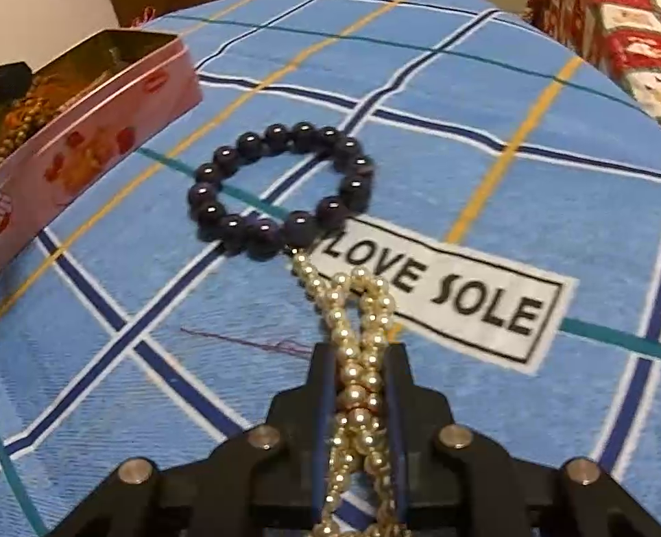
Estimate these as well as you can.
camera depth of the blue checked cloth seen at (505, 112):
18.7 cm
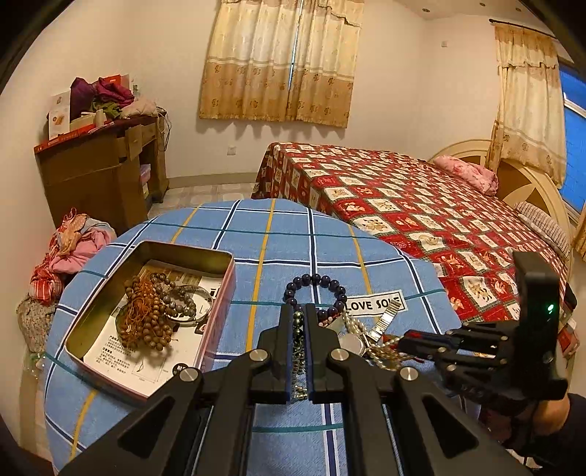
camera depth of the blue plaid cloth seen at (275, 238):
38.8 cm
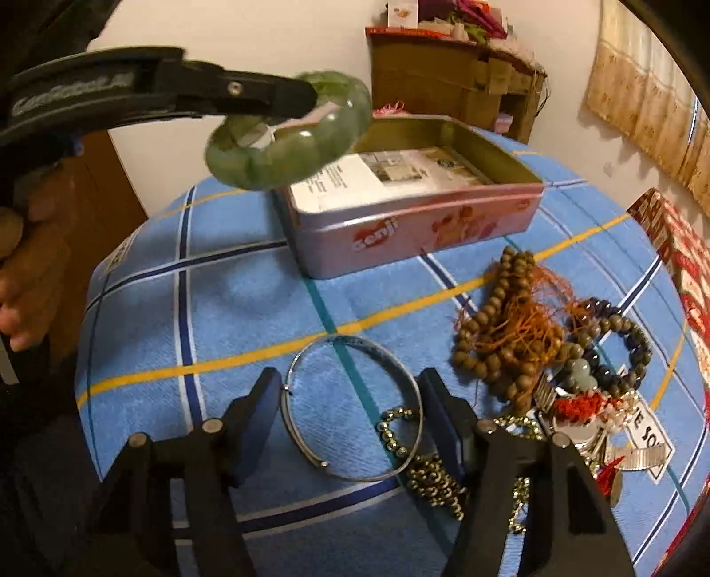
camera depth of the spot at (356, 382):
12.1 cm
